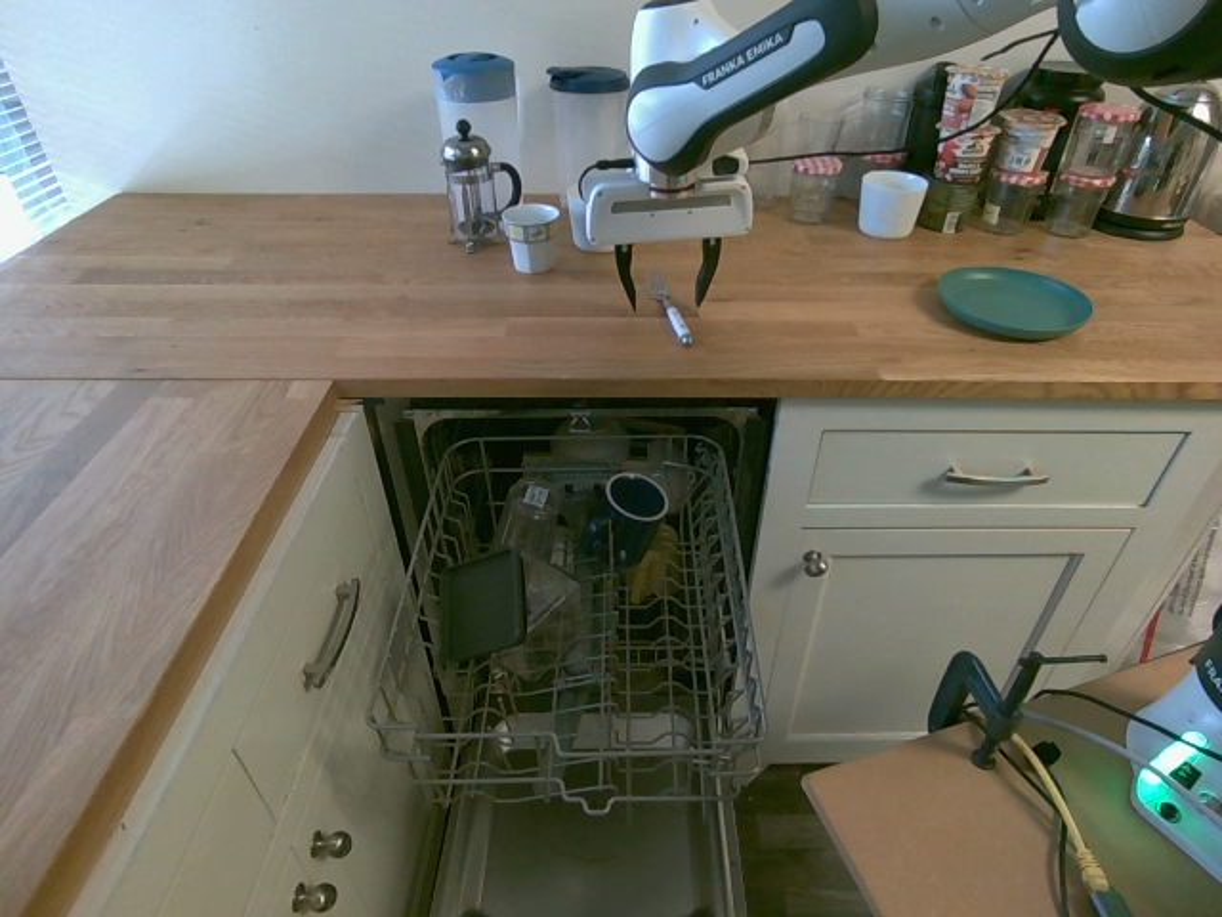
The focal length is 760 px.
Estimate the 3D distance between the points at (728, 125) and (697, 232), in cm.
25.3
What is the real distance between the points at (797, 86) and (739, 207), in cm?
28.6
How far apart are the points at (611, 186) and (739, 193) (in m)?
0.149
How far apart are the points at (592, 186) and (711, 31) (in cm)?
20.7
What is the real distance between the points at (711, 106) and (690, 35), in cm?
14.4
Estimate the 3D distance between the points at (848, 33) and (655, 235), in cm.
37.0
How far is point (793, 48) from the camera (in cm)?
59.2
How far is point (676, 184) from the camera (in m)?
0.845
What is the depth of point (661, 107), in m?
0.680
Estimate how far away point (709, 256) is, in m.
0.942
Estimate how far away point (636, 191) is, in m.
0.872
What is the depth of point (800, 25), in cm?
58.1
